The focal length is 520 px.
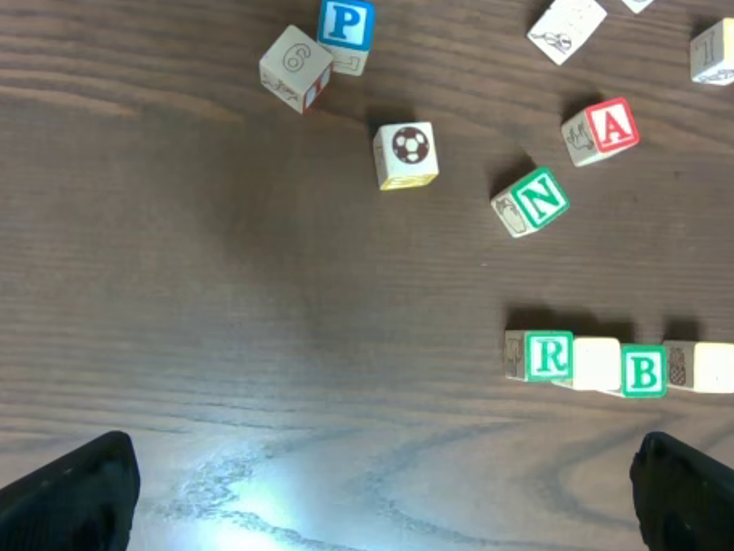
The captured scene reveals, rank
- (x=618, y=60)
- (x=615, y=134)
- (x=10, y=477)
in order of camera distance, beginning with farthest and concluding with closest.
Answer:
(x=618, y=60) → (x=615, y=134) → (x=10, y=477)

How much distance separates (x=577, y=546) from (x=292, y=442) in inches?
7.57

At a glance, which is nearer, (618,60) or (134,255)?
(134,255)

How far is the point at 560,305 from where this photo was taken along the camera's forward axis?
1.093 feet

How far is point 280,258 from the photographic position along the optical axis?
0.31 meters

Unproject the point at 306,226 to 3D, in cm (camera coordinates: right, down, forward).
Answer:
(-3.6, -2.9, 31.4)

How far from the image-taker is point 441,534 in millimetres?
311

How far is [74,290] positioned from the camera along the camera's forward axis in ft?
0.96

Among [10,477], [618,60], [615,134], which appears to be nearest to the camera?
[10,477]

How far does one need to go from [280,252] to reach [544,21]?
21.8 centimetres

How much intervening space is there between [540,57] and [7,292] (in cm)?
35.2

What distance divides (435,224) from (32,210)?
23.0cm

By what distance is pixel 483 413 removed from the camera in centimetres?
32.1

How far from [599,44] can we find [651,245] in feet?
0.47

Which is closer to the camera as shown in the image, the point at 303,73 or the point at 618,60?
the point at 303,73

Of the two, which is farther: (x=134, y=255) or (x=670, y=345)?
(x=670, y=345)

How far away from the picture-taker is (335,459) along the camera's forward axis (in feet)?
1.00

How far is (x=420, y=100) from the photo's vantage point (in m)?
0.33

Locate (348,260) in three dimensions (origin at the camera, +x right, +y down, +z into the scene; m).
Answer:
(-0.011, -0.009, 0.316)

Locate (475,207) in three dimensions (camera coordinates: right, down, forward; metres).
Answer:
(0.069, -0.043, 0.330)

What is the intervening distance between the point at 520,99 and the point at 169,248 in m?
0.24

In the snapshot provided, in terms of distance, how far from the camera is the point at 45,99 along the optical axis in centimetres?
29.9

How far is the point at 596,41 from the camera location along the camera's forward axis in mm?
352
